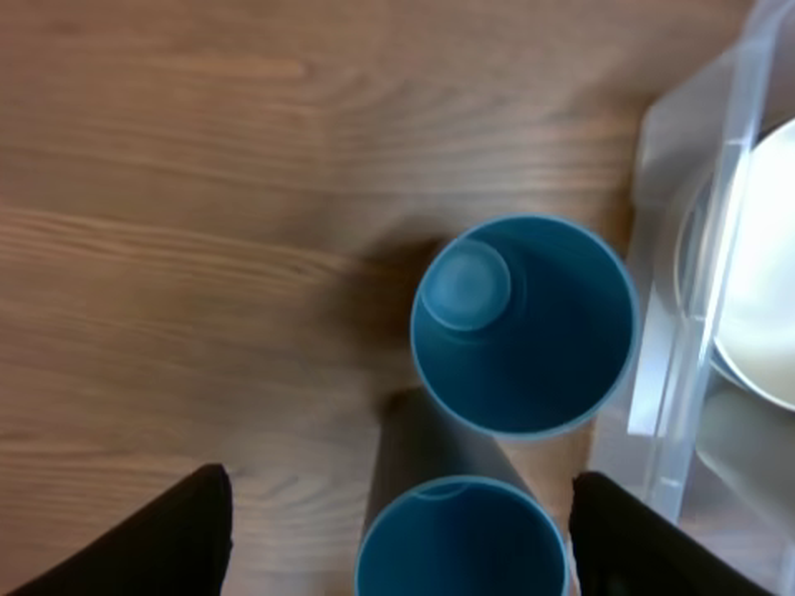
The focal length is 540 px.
How far are the gripper fingertips from the cup seen at [524, 313] in mm? Answer in JSON. -> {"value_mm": 261}
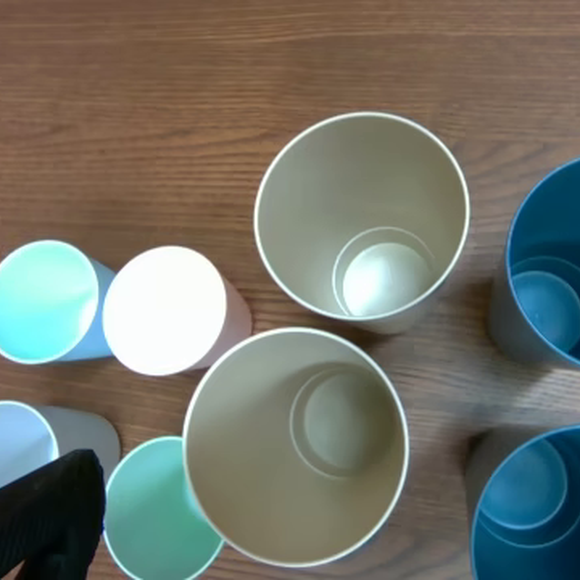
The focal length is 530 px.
How far are the gripper fingertips from the cup seen at [364, 198] in mm? Answer in JSON. -> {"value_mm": 236}
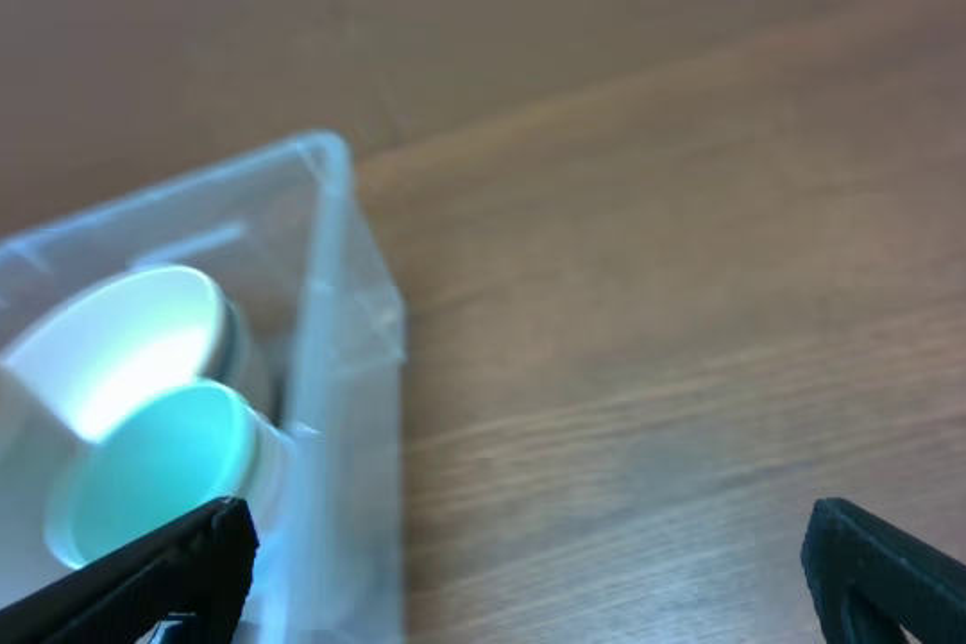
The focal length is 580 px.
How far are the gripper fingertips from the cup seen at [145, 333] in mm? Answer in JSON. -> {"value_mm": 414}
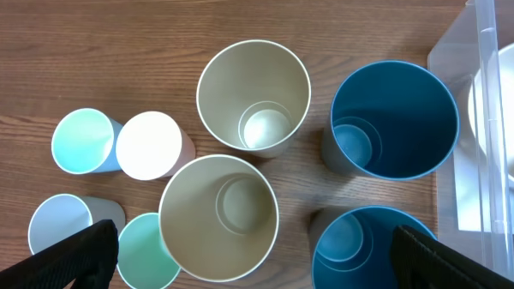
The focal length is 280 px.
How far are the gripper fingertips from the cup seen at [254, 83] in mm? Answer in JSON. -> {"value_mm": 230}
